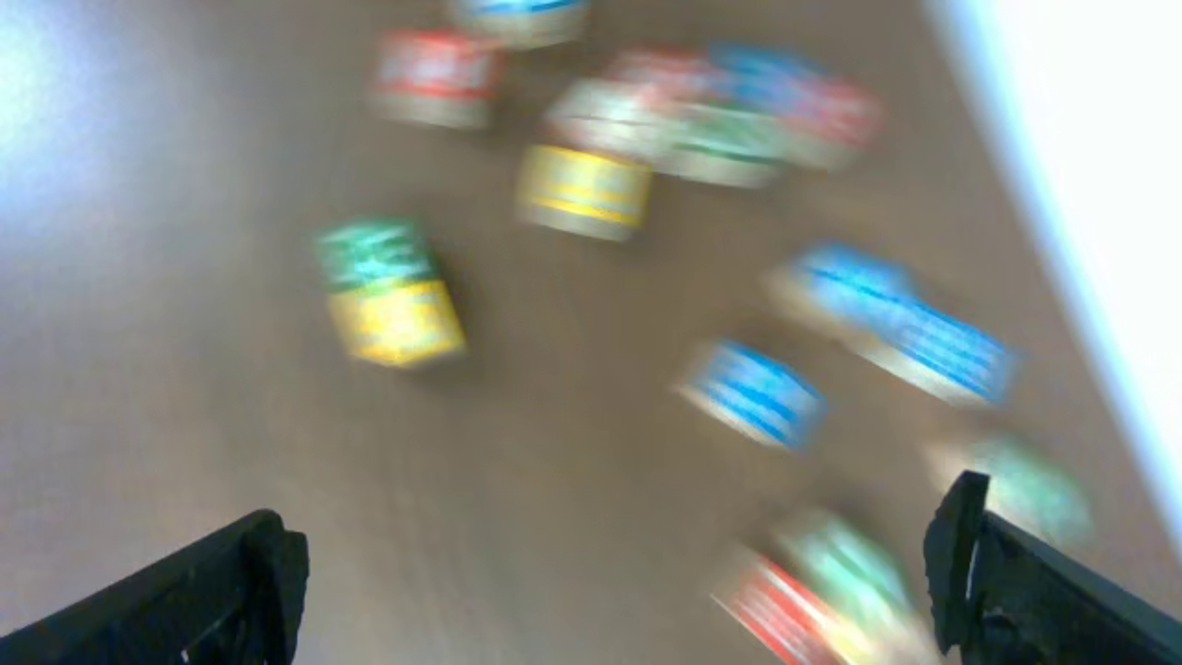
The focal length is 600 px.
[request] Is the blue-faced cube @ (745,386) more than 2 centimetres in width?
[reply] yes
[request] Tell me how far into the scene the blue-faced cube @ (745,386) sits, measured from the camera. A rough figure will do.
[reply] 29 centimetres
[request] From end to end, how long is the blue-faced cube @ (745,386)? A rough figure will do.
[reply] 7 centimetres
